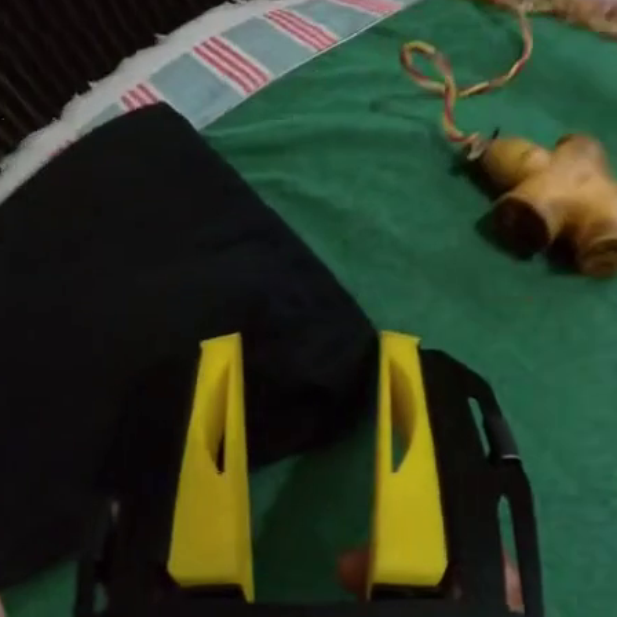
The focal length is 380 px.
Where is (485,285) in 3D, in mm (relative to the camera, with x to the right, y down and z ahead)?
(92, -13, 189)

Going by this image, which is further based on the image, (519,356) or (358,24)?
(358,24)

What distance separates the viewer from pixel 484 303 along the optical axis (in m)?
0.184

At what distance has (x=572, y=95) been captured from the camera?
23.8cm

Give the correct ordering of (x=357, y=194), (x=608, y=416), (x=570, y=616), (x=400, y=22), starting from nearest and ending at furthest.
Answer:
(x=570, y=616) < (x=608, y=416) < (x=357, y=194) < (x=400, y=22)

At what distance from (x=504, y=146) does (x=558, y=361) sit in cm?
13.2

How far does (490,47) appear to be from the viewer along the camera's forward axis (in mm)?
289

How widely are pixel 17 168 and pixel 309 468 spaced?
1.481 ft

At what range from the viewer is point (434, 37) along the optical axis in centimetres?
31.7

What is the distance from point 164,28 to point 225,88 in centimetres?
17.4

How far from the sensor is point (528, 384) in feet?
0.520

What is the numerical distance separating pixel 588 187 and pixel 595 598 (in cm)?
19.9

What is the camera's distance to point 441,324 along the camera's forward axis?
18.6 cm

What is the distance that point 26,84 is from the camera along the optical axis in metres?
0.334

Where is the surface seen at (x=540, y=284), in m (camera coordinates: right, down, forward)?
(0.121, -0.015, 0.180)

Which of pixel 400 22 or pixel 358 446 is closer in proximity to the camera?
pixel 358 446

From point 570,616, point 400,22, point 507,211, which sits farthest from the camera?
point 400,22

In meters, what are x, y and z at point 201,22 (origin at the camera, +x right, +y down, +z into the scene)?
(-0.133, -0.360, 0.402)

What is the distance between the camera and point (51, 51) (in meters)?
0.329

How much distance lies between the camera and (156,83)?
0.364 meters

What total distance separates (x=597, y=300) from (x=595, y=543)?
119 mm

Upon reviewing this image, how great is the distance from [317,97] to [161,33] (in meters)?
0.266
